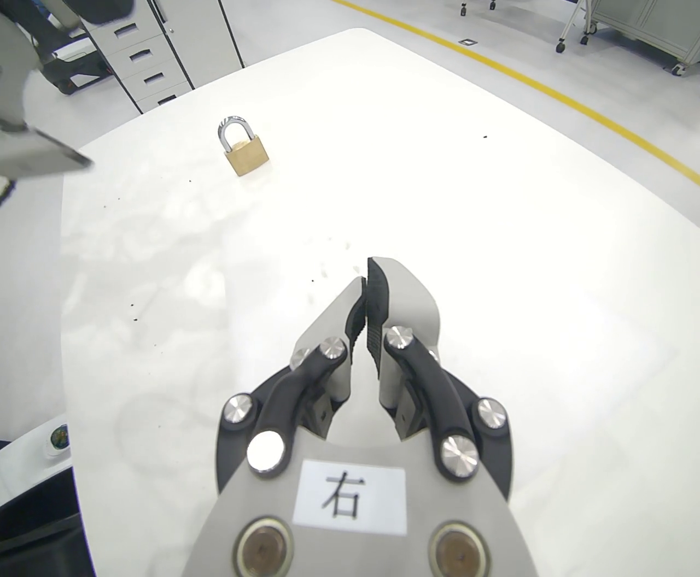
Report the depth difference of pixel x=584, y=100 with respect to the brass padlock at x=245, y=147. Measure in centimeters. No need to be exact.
Around 119 centimetres, I think.
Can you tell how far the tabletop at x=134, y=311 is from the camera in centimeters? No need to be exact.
Roughly 25 centimetres.
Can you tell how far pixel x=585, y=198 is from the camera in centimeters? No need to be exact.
Maybe 25 centimetres.
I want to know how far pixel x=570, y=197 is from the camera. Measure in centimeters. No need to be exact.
I'd say 25 centimetres.
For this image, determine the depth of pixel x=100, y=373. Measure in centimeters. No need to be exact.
Approximately 23 centimetres.
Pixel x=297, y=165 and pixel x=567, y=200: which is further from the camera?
Pixel x=297, y=165, I'd say.
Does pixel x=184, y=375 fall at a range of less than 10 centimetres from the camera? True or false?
False.
